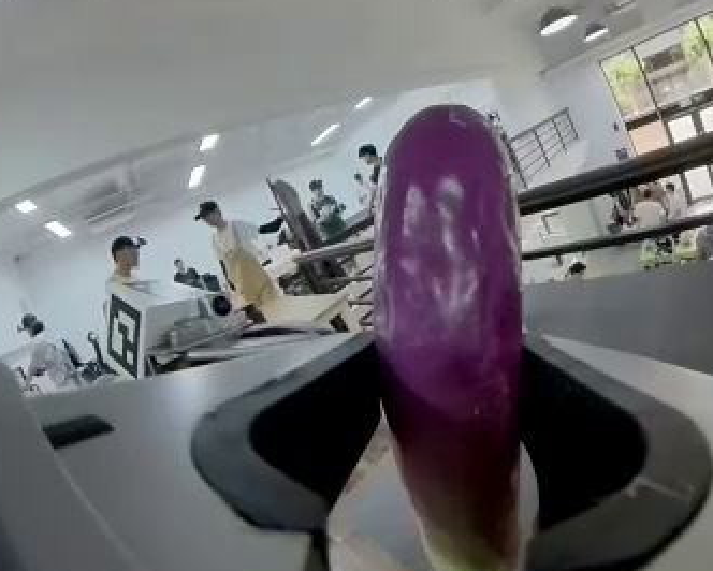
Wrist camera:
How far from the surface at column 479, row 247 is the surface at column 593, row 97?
They're about 766.2 centimeters apart.
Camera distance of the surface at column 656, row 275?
Estimated at 60.4 centimeters.
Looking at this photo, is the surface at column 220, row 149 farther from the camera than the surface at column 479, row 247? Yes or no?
yes
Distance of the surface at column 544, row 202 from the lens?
I'd say 88.6 centimeters.
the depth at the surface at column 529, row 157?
The camera is 506.0 centimeters from the surface at column 529, row 157.
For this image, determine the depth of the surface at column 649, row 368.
Looks like 5.8 centimeters.
